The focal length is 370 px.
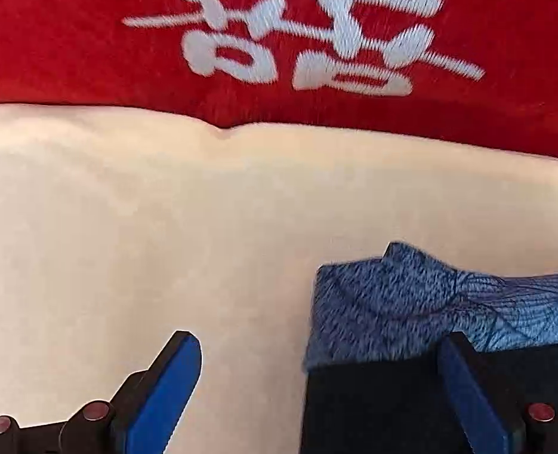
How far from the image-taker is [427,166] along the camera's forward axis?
8.27 inches

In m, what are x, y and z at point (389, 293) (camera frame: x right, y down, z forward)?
(0.039, 0.024, 0.127)

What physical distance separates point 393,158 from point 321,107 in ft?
0.176

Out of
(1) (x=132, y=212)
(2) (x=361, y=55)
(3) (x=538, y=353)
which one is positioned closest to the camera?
(3) (x=538, y=353)

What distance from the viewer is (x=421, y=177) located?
21.0cm

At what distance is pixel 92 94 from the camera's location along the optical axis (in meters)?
0.233

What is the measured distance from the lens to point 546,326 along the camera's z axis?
0.355ft

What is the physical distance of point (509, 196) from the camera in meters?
0.199

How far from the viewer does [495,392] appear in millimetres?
73

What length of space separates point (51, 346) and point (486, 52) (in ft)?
0.988

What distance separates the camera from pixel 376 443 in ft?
0.341

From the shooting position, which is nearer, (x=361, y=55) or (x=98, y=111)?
(x=361, y=55)

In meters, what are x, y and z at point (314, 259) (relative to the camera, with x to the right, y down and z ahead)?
(0.020, 0.018, 0.206)

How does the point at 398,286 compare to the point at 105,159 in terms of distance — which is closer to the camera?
the point at 398,286

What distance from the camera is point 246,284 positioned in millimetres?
205

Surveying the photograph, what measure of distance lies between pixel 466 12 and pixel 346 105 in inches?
3.60

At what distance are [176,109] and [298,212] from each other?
0.373 ft

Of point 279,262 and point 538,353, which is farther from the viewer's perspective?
point 279,262

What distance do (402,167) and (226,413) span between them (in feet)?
0.572

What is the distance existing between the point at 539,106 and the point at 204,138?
0.701 ft

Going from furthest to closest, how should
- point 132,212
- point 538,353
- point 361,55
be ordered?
1. point 132,212
2. point 361,55
3. point 538,353

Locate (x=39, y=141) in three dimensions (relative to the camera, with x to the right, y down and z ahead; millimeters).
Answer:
(-191, -68, 241)

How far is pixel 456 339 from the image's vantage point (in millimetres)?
101
